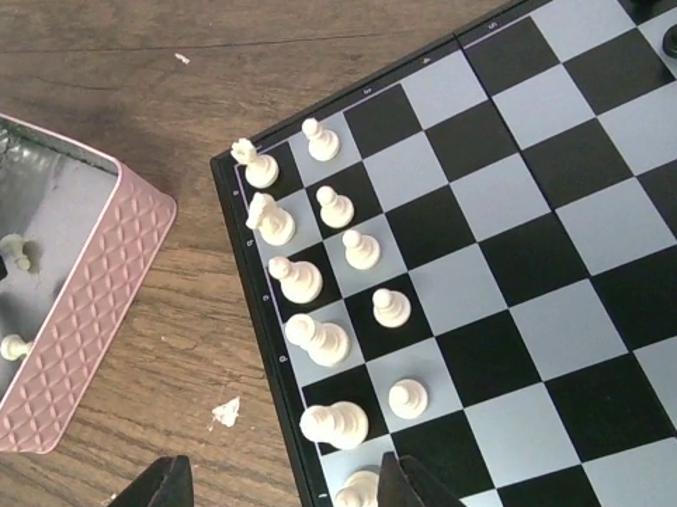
Question: Is the gripper going to be short of the board at (559, 305) even after moving 6.8 centimeters in the direction it points?
Answer: Yes

